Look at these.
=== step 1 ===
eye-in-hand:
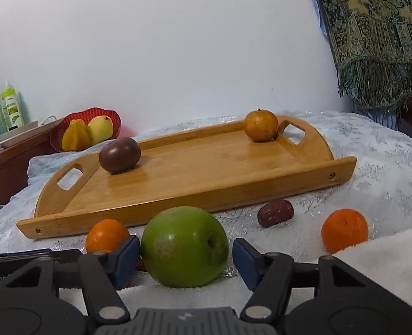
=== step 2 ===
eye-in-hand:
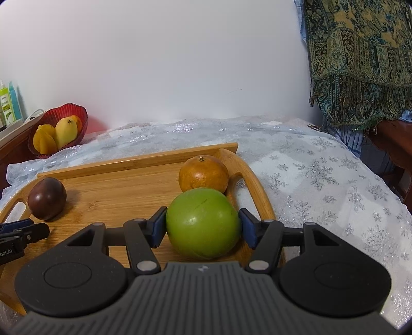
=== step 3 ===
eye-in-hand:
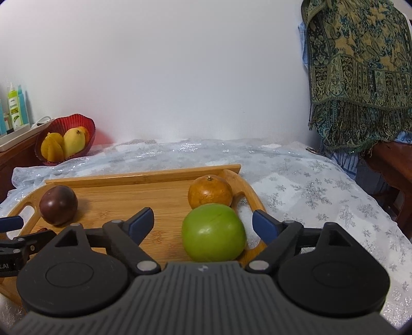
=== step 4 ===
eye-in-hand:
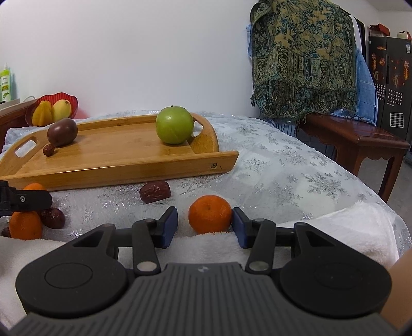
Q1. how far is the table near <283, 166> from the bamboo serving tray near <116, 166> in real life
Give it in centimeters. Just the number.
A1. 22.8

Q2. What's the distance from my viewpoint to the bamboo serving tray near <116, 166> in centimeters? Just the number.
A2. 19.3

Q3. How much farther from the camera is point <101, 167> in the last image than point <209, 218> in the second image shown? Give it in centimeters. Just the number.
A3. 8.0

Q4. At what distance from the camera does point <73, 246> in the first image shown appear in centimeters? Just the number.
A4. 22.0

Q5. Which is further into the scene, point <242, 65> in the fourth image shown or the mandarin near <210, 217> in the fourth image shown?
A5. point <242, 65> in the fourth image shown

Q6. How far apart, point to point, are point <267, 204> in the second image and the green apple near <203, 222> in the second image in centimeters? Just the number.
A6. 7.1

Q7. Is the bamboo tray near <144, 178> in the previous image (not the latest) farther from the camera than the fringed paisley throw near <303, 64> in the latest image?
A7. Nope.

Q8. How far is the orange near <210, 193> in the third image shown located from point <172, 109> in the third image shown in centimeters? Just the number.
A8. 44.3

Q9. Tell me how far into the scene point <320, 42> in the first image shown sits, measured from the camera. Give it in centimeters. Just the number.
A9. 67.9

